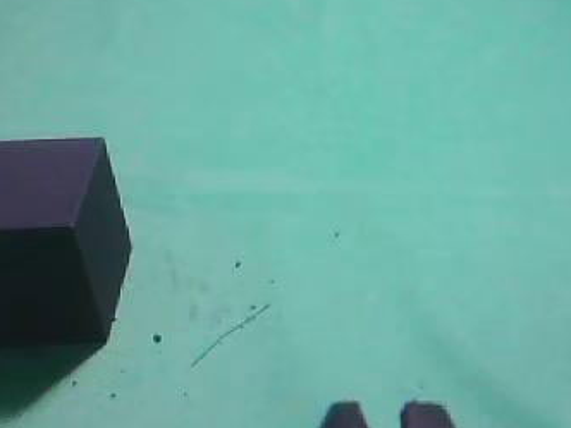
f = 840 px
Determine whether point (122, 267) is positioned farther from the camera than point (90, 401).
Yes

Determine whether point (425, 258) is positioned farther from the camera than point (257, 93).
No

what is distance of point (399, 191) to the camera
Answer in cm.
37.4 cm

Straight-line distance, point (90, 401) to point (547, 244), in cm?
18.5 cm

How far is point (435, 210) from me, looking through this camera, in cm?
36.1 cm

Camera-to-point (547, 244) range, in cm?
33.8 cm

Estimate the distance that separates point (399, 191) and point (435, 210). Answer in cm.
2.1 cm

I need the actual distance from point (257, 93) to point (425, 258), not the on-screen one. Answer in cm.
15.9 cm

